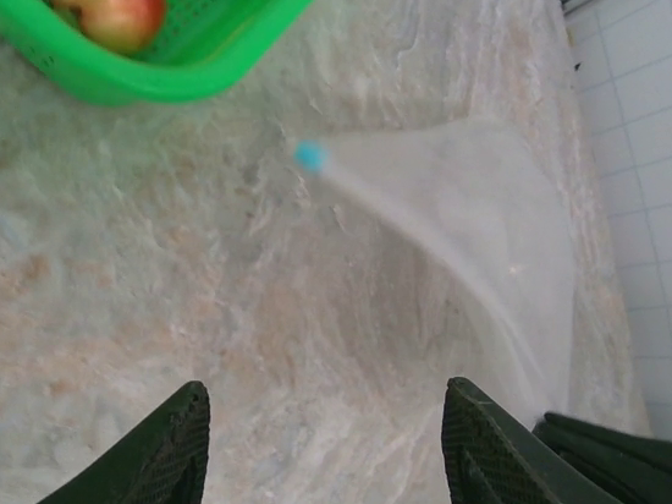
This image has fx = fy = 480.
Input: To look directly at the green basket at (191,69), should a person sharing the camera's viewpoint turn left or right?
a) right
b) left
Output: b
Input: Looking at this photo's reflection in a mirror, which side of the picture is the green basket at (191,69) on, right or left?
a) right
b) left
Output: a
